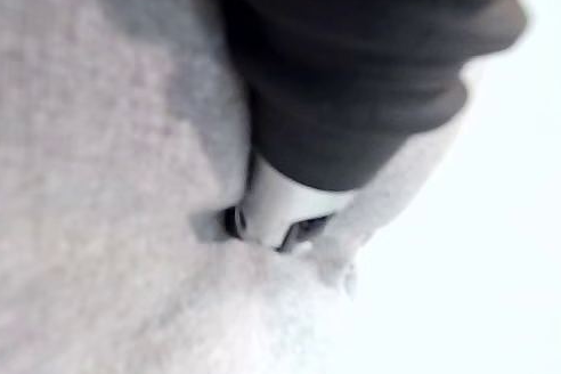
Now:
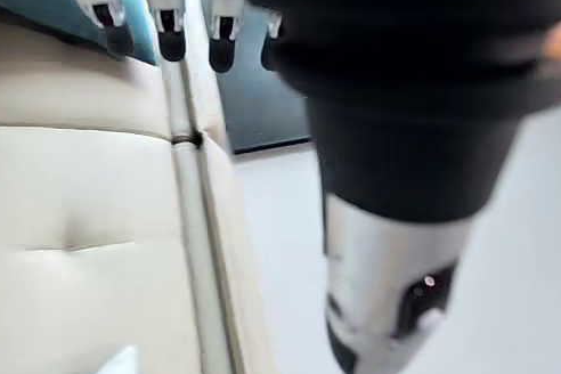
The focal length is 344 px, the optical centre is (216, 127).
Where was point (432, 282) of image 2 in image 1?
on the gripper
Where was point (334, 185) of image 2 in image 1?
on the gripper
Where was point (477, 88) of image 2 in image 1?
on the gripper
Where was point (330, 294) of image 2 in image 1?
on the gripper
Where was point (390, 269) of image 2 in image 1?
on the gripper
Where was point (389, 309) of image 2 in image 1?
on the gripper
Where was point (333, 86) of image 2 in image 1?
on the gripper
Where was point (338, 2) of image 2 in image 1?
on the gripper
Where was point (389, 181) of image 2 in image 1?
on the gripper
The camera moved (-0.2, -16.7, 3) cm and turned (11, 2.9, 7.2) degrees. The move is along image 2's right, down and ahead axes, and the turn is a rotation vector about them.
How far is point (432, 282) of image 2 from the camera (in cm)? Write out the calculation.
Same point in image 1: it moves with the camera, so can't triangulate
Depth ≈ 6.9 cm
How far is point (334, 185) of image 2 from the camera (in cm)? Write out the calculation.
Same point in image 1: it moves with the camera, so can't triangulate
Depth ≈ 7.3 cm
